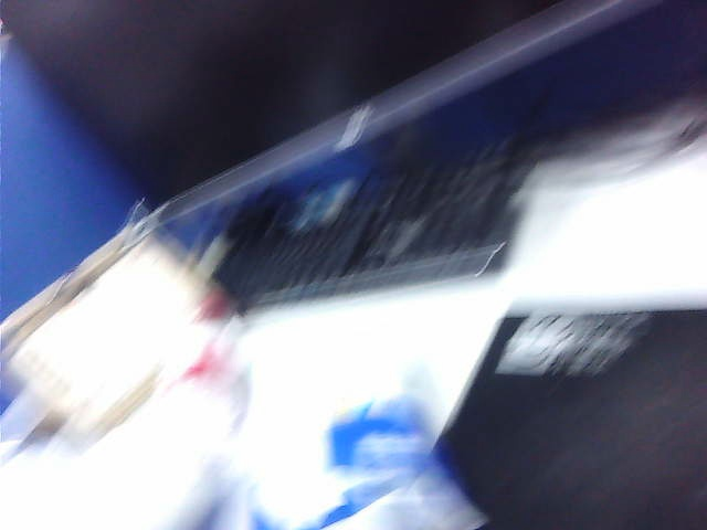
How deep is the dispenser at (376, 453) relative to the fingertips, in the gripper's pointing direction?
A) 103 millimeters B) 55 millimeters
A
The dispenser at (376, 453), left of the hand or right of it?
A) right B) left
A
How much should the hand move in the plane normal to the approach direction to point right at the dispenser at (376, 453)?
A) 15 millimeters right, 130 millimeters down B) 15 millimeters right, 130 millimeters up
A
